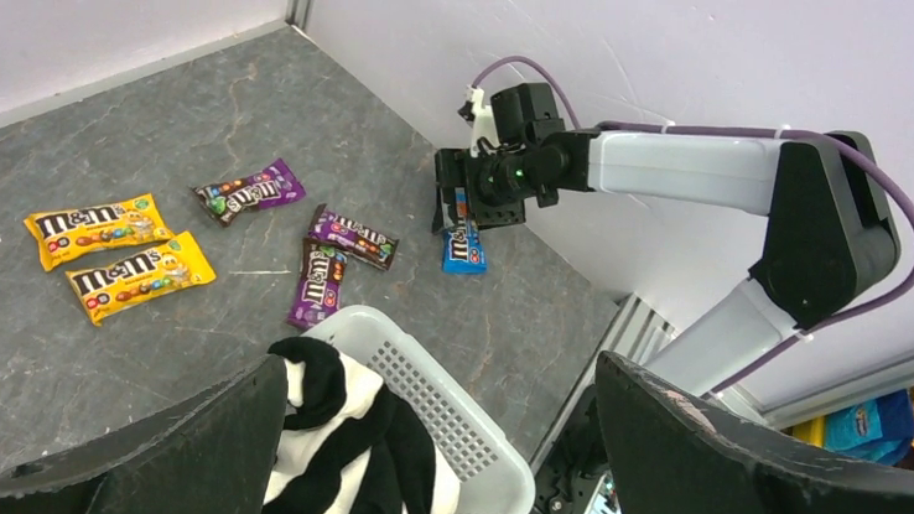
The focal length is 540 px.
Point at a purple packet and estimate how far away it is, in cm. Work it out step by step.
Location: (271, 188)
Opposite edges: (205, 209), (295, 177)
Span in pixels = √((295 - 205)² + (209 - 177)²) = 96 px
True span ≈ 12.3 cm
Distance = focal length · true span / span in pixels = 540 · 12.3 / 96 = 69.2 cm
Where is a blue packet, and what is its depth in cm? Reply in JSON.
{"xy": [465, 260], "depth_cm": 74.2}
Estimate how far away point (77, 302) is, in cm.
53.1
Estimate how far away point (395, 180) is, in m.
0.787
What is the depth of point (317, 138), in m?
0.768
